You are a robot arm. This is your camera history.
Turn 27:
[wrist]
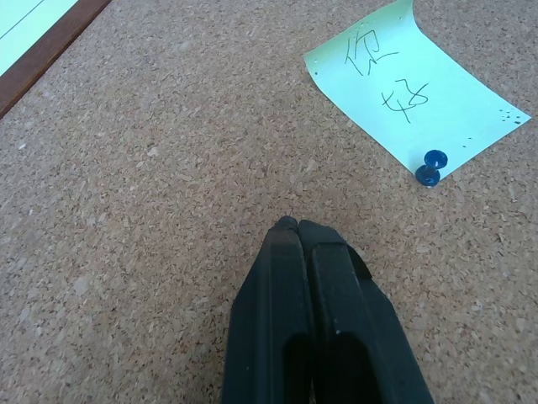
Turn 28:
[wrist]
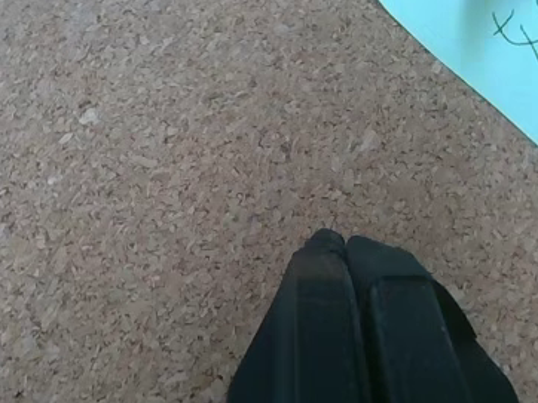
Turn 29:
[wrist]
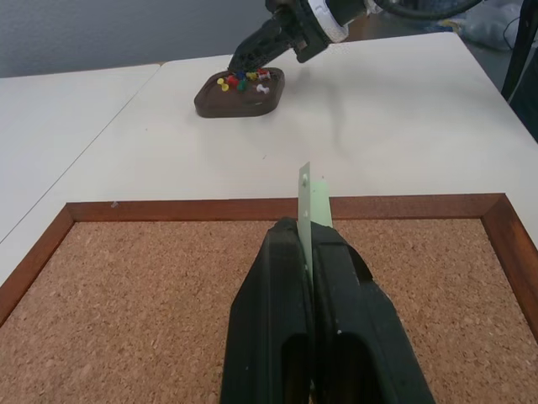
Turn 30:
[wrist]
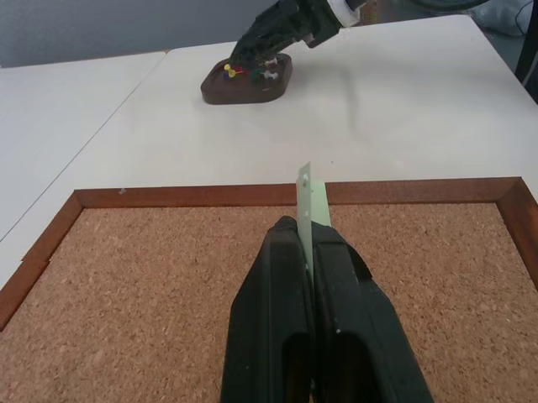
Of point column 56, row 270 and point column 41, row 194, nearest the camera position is point column 56, row 270.
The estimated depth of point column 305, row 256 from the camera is 7.4 cm.
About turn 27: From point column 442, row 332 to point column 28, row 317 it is 12.4 cm.
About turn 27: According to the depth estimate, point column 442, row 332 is 9.0 cm from the camera.
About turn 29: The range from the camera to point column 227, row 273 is 18.2 cm.
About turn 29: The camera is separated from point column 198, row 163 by 28.5 cm.
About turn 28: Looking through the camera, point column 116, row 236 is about 11.6 cm away.
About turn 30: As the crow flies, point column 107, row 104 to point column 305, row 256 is 39.1 cm.
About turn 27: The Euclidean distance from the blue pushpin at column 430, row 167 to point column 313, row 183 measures 4.0 cm.
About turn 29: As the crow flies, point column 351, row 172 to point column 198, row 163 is 12.8 cm.
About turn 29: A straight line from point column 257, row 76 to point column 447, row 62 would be 20.8 cm long.
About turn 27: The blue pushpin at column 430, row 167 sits 11.0 cm from the camera.
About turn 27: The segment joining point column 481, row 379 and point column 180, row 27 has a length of 19.2 cm.
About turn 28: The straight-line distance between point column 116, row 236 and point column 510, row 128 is 8.2 cm.
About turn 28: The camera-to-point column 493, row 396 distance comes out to 6.3 cm.
